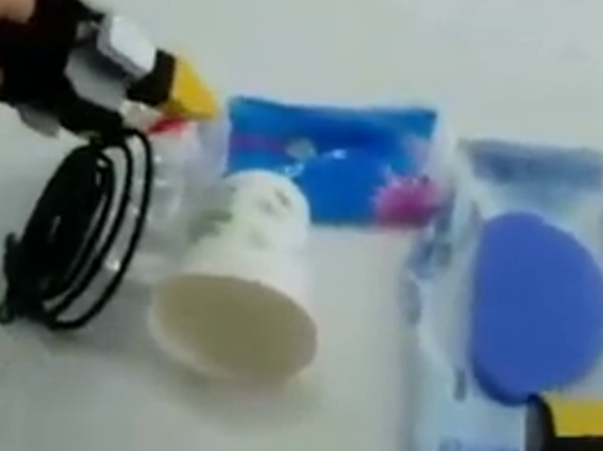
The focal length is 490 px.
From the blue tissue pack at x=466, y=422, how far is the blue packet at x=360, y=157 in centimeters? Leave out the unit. 16.4
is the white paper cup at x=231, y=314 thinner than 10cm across Yes.
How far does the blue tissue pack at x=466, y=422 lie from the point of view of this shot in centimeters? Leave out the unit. 16.8
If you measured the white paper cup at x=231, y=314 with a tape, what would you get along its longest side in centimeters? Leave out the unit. 9.0
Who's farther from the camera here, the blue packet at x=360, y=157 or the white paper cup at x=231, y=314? blue packet
